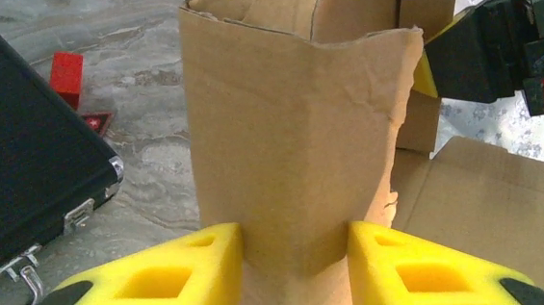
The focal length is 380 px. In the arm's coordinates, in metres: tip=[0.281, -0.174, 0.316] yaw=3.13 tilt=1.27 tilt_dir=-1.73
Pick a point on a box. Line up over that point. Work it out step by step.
Box: pixel (300, 60)
Going straight down, the gripper lands at: (293, 243)
Gap right in the image ≈ -0.017 m
Gap up in the image ≈ 0.014 m
Image right, in the arm's axes = (cos(yaw), sin(yaw)) = (cos(3.13), sin(3.13)) = (-1.000, 0.012)
Image up, in the arm's axes = (-sin(yaw), cos(yaw)) = (-0.012, -1.000)
Move = gap right × image right + gap up × image up = -0.017 × (-1.000, 0.012) + 0.014 × (-0.012, -1.000) = (0.017, -0.014) m
New position = tip + move = (0.281, -0.174) + (0.017, -0.014) = (0.298, -0.188) m
Distance to move = √(0.017² + (-0.014)²) = 0.022 m
Lined up before moving (within 0.02 m)? 0.022 ≥ 0.02, so no
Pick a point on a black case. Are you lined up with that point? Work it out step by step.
Black case: pixel (46, 170)
Going straight down, the gripper lands at: (293, 243)
Gap right in the image ≈ -0.116 m
Gap up in the image ≈ 0.137 m
Image right, in the arm's axes = (cos(yaw), sin(yaw)) = (cos(3.13), sin(3.13)) = (-1.000, 0.012)
Image up, in the arm's axes = (-sin(yaw), cos(yaw)) = (-0.012, -1.000)
Move = gap right × image right + gap up × image up = -0.116 × (-1.000, 0.012) + 0.137 × (-0.012, -1.000) = (0.114, -0.138) m
New position = tip + move = (0.281, -0.174) + (0.114, -0.138) = (0.395, -0.312) m
Distance to move = √(0.114² + (-0.138)²) = 0.179 m
Lined up (within 0.02 m)? 0.179 ≥ 0.02, so no
